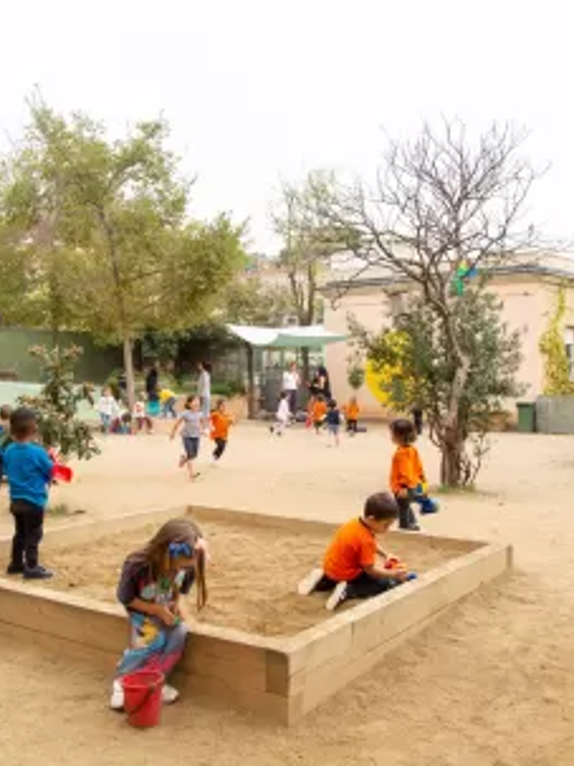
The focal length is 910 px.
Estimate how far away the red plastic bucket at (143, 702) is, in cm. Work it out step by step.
Endpoints: (143, 669), (143, 728)
Real span: about 27.4 cm
Span in pixels = 728 - 669 = 59 px
Distance = focal length * real span / span in pixels = 910 * 27.4 / 59 = 422.6 cm
